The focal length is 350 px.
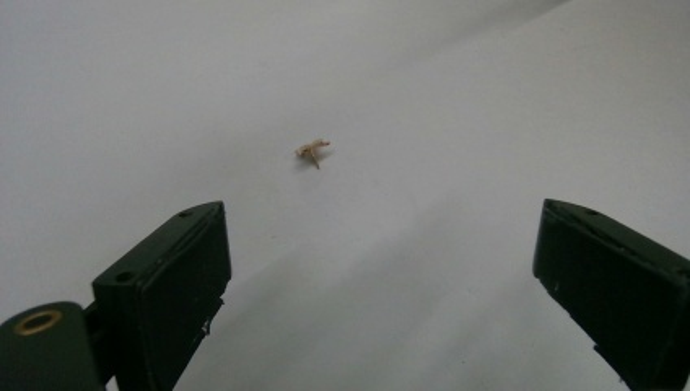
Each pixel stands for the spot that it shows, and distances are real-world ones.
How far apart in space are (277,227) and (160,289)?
72 millimetres

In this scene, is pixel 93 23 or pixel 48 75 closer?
pixel 48 75

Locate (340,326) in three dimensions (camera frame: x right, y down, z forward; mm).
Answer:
(-1, 43, 117)

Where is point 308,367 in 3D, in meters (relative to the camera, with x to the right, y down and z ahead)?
(-0.012, 0.054, 0.110)

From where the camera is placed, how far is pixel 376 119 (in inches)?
6.52

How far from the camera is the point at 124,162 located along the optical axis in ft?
0.48

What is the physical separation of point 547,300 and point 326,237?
0.272ft

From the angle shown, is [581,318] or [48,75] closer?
[581,318]

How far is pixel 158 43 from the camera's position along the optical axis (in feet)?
0.61

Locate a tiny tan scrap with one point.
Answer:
(313,150)

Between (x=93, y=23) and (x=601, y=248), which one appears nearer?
(x=601, y=248)

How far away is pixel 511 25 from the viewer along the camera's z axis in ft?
0.70

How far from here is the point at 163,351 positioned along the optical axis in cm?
6.3

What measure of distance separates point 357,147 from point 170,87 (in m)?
0.10

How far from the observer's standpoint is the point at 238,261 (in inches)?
4.97

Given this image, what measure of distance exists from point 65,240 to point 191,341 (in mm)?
89

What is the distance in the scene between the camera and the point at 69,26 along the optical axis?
18.7 cm

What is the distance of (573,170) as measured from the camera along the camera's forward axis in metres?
0.16
